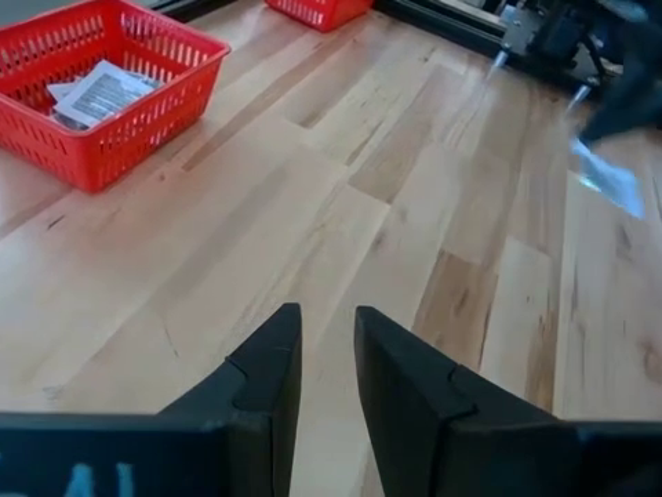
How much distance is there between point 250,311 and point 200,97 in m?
0.178

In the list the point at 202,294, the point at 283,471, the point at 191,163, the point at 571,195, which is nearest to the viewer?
the point at 283,471

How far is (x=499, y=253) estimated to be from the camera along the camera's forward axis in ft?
1.107

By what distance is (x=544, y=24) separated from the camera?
1.897ft

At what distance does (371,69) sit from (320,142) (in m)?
0.166

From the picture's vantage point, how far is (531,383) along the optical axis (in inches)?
10.49

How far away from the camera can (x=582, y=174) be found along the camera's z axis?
448mm

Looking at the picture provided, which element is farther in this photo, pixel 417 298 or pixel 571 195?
pixel 571 195

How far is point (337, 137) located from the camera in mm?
384

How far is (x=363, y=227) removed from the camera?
31.7cm

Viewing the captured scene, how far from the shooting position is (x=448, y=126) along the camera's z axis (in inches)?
17.56

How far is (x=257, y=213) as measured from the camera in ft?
0.979

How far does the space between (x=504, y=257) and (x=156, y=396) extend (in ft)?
0.833

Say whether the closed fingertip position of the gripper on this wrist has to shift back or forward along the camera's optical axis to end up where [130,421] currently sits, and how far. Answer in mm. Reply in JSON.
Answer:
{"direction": "back", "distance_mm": 74}

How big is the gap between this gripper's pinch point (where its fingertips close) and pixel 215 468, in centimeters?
7.7

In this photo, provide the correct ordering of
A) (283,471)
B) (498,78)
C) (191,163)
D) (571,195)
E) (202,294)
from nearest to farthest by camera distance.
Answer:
(283,471), (202,294), (191,163), (571,195), (498,78)

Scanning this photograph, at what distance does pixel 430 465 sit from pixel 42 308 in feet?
0.717

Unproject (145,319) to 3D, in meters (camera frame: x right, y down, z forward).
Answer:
(-0.097, 0.037, 0.225)

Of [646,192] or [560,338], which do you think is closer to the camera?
[560,338]

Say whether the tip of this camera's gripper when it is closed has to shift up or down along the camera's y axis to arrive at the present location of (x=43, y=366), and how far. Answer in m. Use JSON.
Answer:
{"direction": "down", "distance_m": 0.034}

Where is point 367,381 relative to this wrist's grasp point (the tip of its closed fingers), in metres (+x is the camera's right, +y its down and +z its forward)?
(0.006, 0.007, -0.018)

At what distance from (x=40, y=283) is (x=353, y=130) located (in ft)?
0.902

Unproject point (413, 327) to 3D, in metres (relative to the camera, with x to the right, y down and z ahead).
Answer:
(0.048, 0.047, 0.270)

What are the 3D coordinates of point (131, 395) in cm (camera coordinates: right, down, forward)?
(-9.2, 6.8, 19.8)

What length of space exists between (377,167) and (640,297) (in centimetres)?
21.8

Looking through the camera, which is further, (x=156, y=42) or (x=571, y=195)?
(x=571, y=195)

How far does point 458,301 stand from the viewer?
29.3 cm
